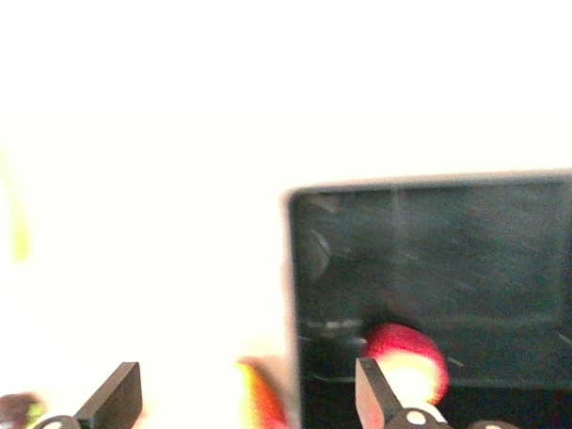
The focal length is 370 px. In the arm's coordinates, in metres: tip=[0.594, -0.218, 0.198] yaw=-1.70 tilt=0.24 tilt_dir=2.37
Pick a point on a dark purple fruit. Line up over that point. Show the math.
Dark purple fruit: at (13, 410)
Where the gripper would land: (293, 235)
Offset right in the picture ≈ -0.343 m
Offset up in the picture ≈ -0.226 m
Picture right, in the arm's axes = (cos(yaw), sin(yaw)) = (cos(-1.70), sin(-1.70)) = (-0.129, -0.992)
Picture up, in the arm's axes = (-sin(yaw), cos(yaw)) = (0.992, -0.129)
Move = offset right × picture right + offset up × picture up = -0.343 × (-0.129, -0.992) + (-0.226) × (0.992, -0.129) = (-0.180, 0.369) m
Target = tip + move = (0.594, -0.218) + (-0.180, 0.369) = (0.414, 0.151) m
Length of the move = √((-0.180)² + 0.369²) = 0.411 m
Lined up before the move (within 0.02 m)? 0.411 ≥ 0.02, so no
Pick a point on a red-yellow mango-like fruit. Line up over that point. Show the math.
Red-yellow mango-like fruit: at (262, 414)
Where the gripper would land: (293, 235)
Offset right in the picture ≈ -0.031 m
Offset up in the picture ≈ -0.196 m
Picture right, in the arm's axes = (cos(yaw), sin(yaw)) = (cos(-1.70), sin(-1.70)) = (-0.129, -0.992)
Picture up, in the arm's axes = (-sin(yaw), cos(yaw)) = (0.992, -0.129)
Move = offset right × picture right + offset up × picture up = -0.031 × (-0.129, -0.992) + (-0.196) × (0.992, -0.129) = (-0.190, 0.056) m
Target = tip + move = (0.594, -0.218) + (-0.190, 0.056) = (0.404, -0.162) m
Length of the move = √((-0.190)² + 0.056²) = 0.198 m
Lined up before the move (within 0.02 m)? 0.198 ≥ 0.02, so no
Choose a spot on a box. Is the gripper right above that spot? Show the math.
Box: at (459, 254)
Where the gripper would land: (293, 235)
Offset right in the picture ≈ 0.157 m
Offset up in the picture ≈ -0.015 m
Picture right, in the arm's axes = (cos(yaw), sin(yaw)) = (cos(-1.70), sin(-1.70)) = (-0.129, -0.992)
Picture up, in the arm's axes = (-sin(yaw), cos(yaw)) = (0.992, -0.129)
Move = offset right × picture right + offset up × picture up = 0.157 × (-0.129, -0.992) + (-0.015) × (0.992, -0.129) = (-0.035, -0.154) m
Target = tip + move = (0.594, -0.218) + (-0.035, -0.154) = (0.559, -0.372) m
Length of the move = √((-0.035)² + (-0.154)²) = 0.158 m
Lined up (within 0.02 m)? 0.158 ≥ 0.02, so no
